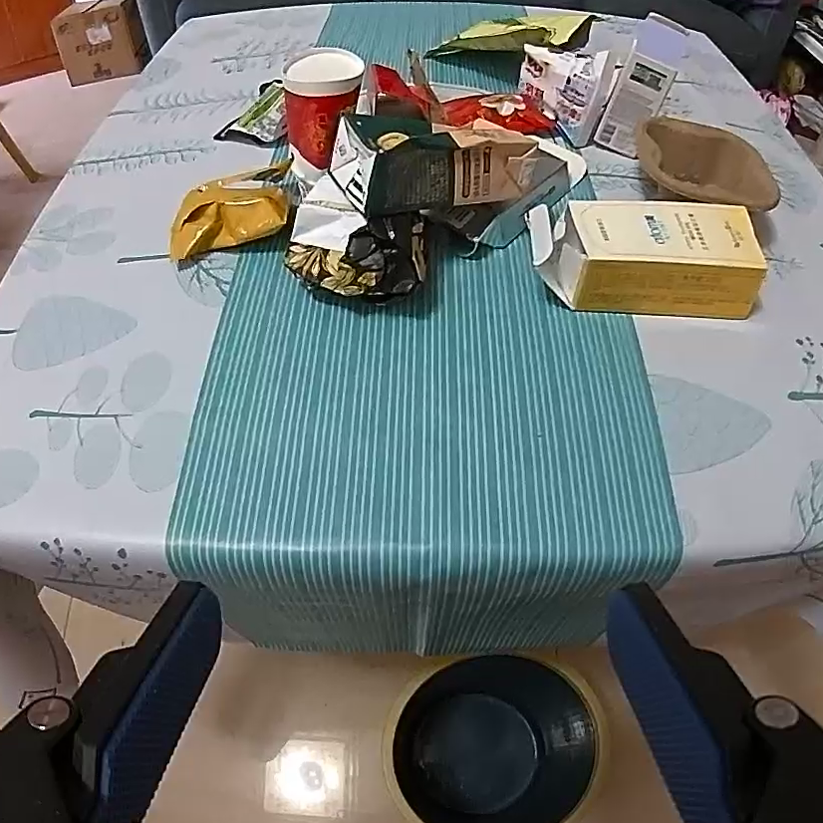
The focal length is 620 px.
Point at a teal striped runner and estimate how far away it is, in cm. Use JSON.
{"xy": [440, 469], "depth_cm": 27.6}
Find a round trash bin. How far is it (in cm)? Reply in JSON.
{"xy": [495, 743], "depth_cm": 79.2}
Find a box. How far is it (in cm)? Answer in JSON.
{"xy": [97, 33], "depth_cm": 175.1}
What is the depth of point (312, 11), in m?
0.596
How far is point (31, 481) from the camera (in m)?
0.269
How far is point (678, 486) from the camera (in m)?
0.271
